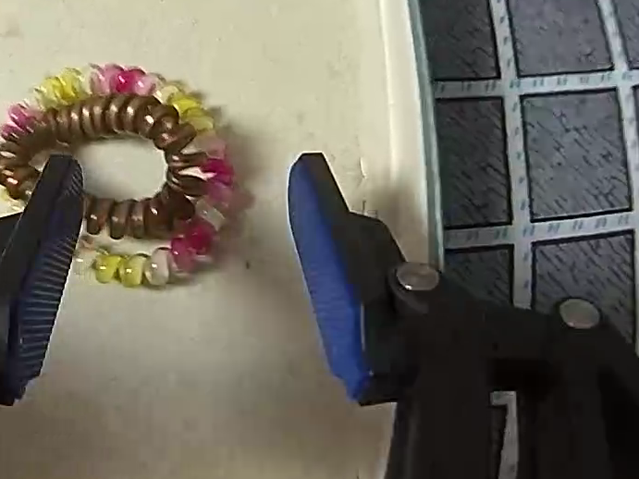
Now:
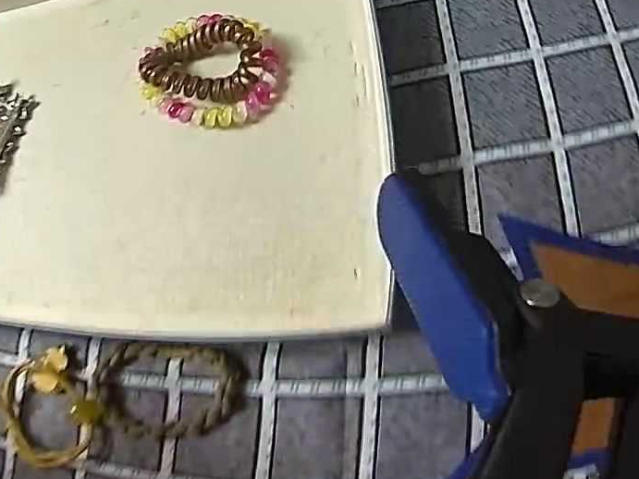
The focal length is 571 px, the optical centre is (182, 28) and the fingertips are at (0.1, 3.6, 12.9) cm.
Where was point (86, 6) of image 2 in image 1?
out of view
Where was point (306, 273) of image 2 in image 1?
out of view
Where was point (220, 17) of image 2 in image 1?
[141, 79]
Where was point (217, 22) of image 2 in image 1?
[134, 96]
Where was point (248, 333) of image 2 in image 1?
out of view
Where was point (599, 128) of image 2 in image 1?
out of view
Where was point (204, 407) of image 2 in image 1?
out of view
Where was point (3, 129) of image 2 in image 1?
out of view
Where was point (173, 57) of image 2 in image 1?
[54, 136]
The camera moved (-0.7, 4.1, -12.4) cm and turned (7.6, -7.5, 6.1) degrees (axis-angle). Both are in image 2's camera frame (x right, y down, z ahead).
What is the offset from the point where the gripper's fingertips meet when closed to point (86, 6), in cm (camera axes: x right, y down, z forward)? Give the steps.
Same point in image 1: out of view, so can't triangulate
Estimated depth ≈ 34.7 cm
Right of the camera = (x - centre x) · depth / focal length = (86 - 182) · 34.7 / 571 = -5.8 cm
Down from the camera = (y - centre y) · depth / focal length = (6 - 28) · 34.7 / 571 = -1.3 cm
Offset = (right, down, depth) - fingertips = (-5.8, -1.3, 34.7) - (0.1, 3.6, 12.9) = (-5.9, -4.9, 21.8) cm
Between the fingers? no
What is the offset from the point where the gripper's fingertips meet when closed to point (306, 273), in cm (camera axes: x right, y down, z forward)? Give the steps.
Same point in image 1: out of view, so can't triangulate
Estimated depth ≈ 20.3 cm
Right of the camera ≈ 4.8 cm
Down from the camera ≈ 9.5 cm
Offset = (right, down, depth) - fingertips = (4.8, 9.5, 20.3) - (0.1, 3.6, 12.9) = (4.7, 5.9, 7.4) cm
Between the fingers? no
